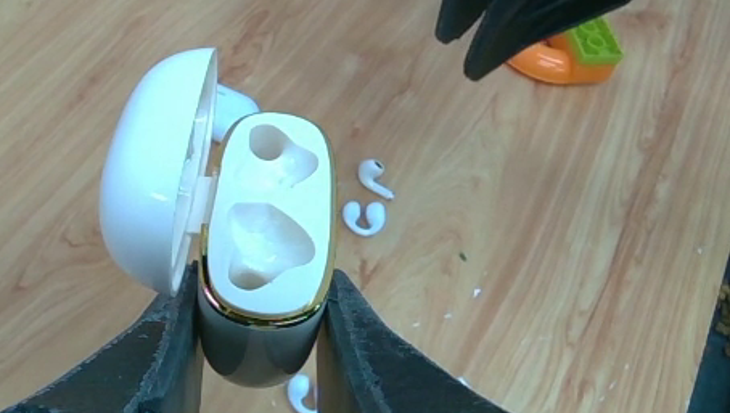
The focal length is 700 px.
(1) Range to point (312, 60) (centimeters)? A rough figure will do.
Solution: About 53 cm
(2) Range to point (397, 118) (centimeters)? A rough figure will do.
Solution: About 52 cm
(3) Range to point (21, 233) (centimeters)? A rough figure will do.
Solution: About 41 cm
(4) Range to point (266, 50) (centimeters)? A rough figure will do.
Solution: About 53 cm
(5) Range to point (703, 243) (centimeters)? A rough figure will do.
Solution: About 51 cm
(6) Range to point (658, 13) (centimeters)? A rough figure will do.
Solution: About 63 cm
